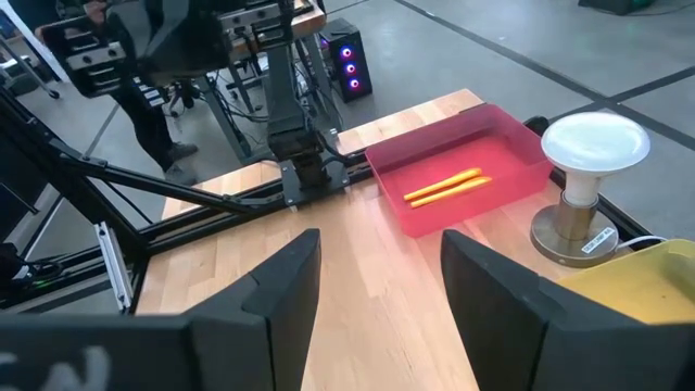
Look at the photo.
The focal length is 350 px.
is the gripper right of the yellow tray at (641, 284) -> No.
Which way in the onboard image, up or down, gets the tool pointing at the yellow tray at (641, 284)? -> Down.
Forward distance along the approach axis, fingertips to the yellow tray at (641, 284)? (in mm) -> 241 millimeters.
